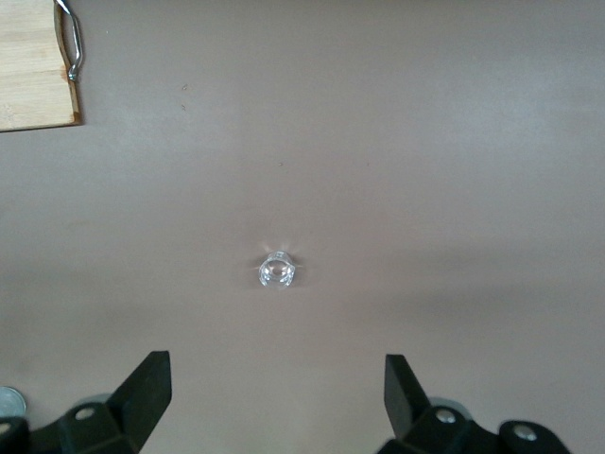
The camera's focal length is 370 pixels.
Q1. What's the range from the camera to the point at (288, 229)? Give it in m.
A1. That's 0.569 m.

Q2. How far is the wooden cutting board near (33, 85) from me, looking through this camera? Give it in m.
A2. Approximately 0.523 m.

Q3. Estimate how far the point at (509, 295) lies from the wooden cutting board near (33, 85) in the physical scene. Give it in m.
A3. Approximately 0.789 m.

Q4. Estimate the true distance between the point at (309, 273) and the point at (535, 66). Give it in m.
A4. Roughly 0.455 m.

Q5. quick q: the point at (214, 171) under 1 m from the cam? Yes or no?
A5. yes

